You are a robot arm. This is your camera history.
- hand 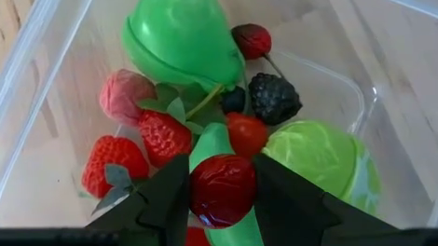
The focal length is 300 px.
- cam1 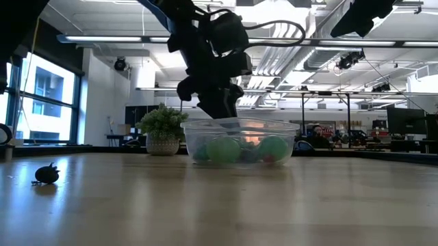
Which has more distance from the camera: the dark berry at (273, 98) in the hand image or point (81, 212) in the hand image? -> point (81, 212) in the hand image
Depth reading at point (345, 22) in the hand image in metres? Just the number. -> 0.171
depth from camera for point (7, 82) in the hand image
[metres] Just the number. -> 0.175
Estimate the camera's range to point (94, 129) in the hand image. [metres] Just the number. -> 0.172
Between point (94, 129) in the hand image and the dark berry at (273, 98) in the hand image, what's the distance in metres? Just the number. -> 0.104
